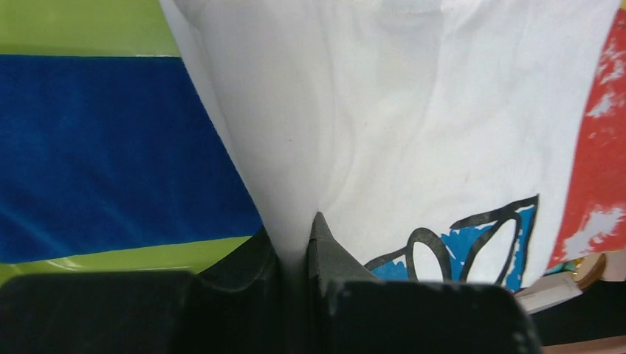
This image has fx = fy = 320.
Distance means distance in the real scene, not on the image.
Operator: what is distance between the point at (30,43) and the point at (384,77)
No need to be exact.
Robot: approx. 0.24 m
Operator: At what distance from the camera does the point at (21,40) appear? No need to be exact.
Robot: approx. 0.21 m
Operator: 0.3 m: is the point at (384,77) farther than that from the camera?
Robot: no
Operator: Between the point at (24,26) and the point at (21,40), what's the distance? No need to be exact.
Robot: approx. 0.01 m
